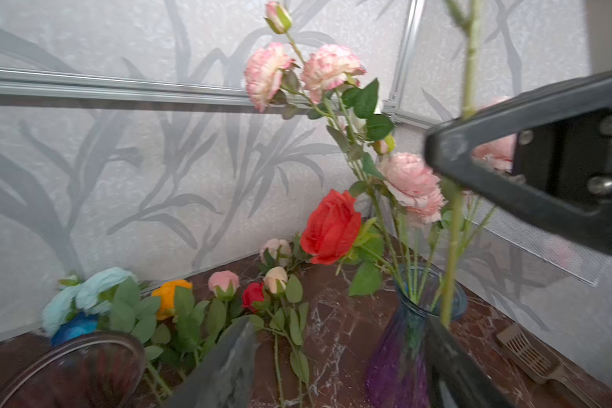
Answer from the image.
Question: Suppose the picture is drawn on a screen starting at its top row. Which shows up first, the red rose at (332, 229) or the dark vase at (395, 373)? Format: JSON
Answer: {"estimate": "the red rose"}

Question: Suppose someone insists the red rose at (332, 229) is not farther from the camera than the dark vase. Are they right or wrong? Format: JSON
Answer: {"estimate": "right"}

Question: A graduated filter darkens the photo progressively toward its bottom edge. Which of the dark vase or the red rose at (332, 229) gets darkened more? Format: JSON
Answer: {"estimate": "the dark vase"}

